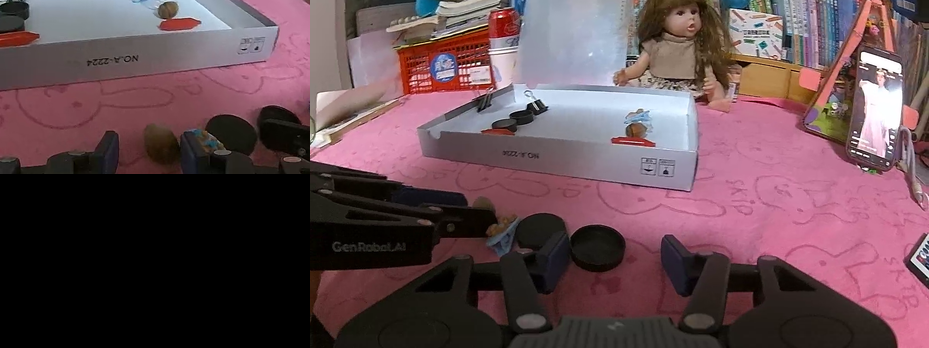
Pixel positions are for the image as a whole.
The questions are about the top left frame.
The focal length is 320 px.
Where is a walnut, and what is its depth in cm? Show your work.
Pixel: (161, 142)
Edge pixels: (160, 125), (162, 165)
Span in pixels = √((162 − 160)² + (165 − 125)²) = 40 px
Physical span ≈ 2.3 cm
Distance = focal length × physical span / span in pixels = 320 × 2.3 / 40 = 18.4 cm
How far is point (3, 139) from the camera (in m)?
0.171
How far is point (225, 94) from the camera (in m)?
0.237
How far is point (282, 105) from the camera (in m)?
0.234
